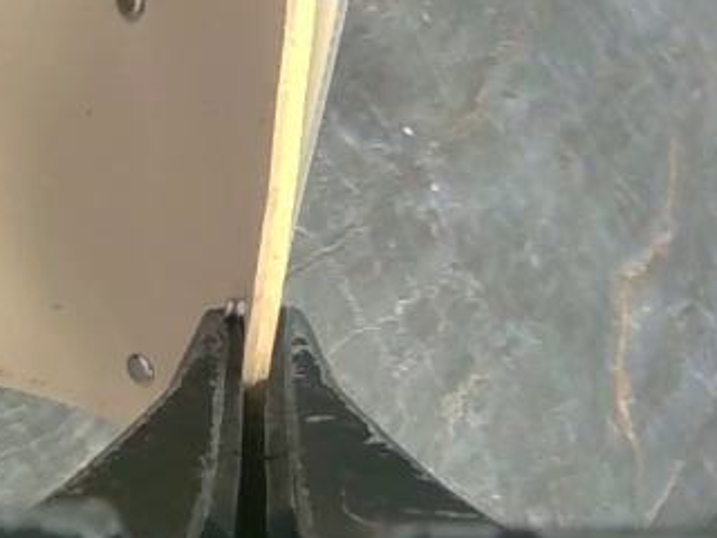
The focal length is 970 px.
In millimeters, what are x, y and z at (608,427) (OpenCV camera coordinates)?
(103, 65, 418)

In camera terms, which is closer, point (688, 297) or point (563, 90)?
point (563, 90)

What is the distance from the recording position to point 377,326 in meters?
0.34

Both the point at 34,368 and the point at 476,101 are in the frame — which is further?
the point at 476,101

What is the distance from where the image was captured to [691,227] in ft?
1.68

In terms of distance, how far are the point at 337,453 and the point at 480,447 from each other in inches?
10.85

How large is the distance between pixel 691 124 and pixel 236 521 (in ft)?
1.67

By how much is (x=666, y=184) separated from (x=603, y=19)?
9.1 centimetres

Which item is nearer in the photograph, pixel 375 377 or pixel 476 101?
pixel 375 377

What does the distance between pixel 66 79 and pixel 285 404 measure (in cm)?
9.8

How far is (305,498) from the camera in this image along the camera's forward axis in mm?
81

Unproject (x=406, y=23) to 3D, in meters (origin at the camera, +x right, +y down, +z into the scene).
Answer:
(0.019, -0.099, 0.388)

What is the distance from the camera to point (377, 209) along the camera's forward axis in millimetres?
350

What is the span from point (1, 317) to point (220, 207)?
79 mm

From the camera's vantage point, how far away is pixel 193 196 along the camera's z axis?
0.505ft

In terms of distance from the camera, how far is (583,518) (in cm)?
39.2

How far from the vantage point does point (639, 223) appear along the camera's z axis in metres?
0.48

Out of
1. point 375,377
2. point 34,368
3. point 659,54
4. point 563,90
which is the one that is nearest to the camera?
point 34,368

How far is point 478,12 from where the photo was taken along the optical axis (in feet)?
1.39

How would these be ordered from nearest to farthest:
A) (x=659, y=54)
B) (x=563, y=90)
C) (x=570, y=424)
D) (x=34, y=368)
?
(x=34, y=368) → (x=570, y=424) → (x=563, y=90) → (x=659, y=54)

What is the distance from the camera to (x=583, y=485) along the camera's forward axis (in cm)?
39.7

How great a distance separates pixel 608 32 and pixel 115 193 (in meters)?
0.39

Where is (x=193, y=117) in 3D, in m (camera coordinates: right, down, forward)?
(-0.026, -0.024, 0.151)
